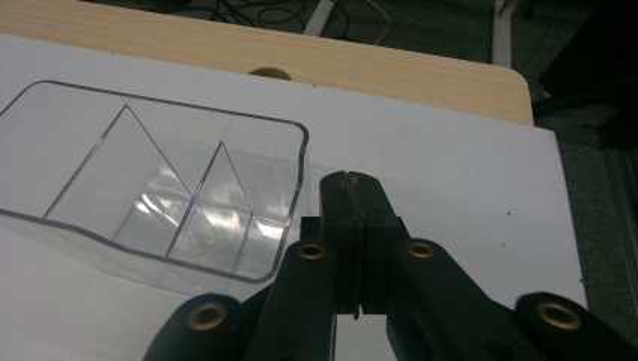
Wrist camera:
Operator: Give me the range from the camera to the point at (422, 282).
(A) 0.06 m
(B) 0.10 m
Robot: A
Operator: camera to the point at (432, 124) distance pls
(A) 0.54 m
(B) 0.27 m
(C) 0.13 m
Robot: B
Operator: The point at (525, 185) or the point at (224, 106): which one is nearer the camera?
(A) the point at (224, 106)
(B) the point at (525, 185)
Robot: B
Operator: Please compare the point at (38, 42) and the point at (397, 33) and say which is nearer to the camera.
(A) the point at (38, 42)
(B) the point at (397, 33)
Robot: A
